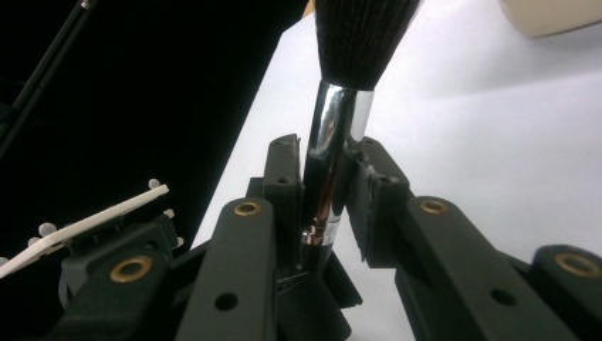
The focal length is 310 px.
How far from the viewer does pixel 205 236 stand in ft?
1.436

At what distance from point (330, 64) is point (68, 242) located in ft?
0.470

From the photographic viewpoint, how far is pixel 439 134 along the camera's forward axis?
0.213 metres

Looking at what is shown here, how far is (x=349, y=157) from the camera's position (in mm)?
91

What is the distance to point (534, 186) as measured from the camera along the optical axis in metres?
0.155

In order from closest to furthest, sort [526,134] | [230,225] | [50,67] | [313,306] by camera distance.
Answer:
[230,225] < [313,306] < [526,134] < [50,67]

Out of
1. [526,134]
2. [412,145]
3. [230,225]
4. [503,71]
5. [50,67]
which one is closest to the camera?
[230,225]

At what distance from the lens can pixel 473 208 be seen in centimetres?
17.4

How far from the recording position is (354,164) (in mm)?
91

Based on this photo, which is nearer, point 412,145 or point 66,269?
point 66,269

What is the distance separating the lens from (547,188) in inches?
5.92

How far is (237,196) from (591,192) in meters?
0.348

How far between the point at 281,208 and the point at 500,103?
0.176 meters

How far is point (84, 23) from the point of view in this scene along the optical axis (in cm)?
79.6

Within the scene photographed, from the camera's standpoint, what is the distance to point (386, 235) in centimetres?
7.9

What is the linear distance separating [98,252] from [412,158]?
7.81 inches

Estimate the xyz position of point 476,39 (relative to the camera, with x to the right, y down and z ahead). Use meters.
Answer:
(0.127, -0.095, 0.222)

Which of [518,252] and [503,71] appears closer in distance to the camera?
[518,252]

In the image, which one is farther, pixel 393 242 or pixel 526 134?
pixel 526 134

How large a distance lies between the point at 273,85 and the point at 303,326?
432mm

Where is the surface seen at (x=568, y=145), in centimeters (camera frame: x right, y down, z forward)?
(13.2, -1.2, 15.1)

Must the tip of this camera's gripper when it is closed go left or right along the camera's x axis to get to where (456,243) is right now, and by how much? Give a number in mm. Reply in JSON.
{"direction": "right", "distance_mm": 21}

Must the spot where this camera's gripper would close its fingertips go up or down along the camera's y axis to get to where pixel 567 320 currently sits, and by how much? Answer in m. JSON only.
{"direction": "down", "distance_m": 0.018}

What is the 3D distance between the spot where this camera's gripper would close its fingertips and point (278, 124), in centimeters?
30.8

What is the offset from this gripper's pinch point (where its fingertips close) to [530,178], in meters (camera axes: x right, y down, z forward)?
(0.110, -0.002, 0.046)

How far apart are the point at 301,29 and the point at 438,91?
1.056 ft

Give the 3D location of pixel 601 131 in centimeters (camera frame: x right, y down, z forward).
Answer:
(14.1, -1.8, 14.4)
